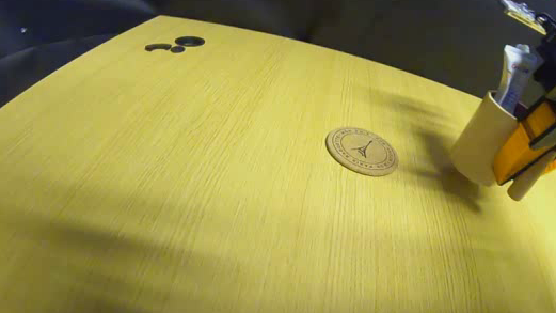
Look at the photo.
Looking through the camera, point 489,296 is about 258 millimetres away.
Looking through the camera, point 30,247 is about 217 millimetres away.
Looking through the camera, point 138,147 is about 341 millimetres away.
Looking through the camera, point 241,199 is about 315 millimetres away.
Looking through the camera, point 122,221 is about 264 millimetres away.
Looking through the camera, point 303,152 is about 393 millimetres away.
